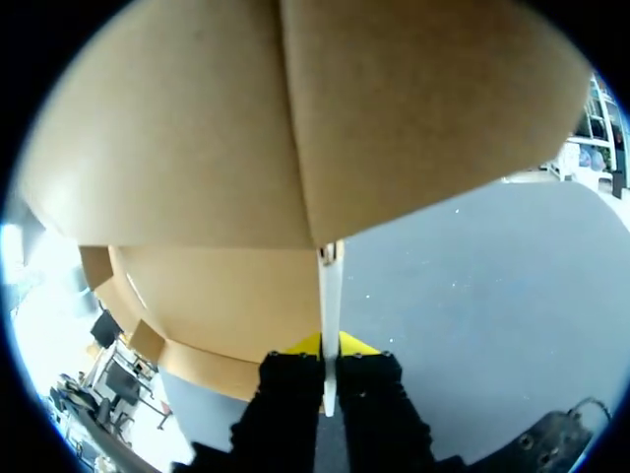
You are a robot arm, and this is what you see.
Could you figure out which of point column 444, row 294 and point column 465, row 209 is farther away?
point column 465, row 209
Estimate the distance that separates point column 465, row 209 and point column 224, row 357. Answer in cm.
44.2 centimetres
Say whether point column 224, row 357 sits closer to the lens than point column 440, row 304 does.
yes
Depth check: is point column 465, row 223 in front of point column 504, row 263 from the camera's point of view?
no
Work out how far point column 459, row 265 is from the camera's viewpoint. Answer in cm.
23.2 centimetres
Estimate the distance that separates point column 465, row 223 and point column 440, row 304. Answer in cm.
18.3 centimetres
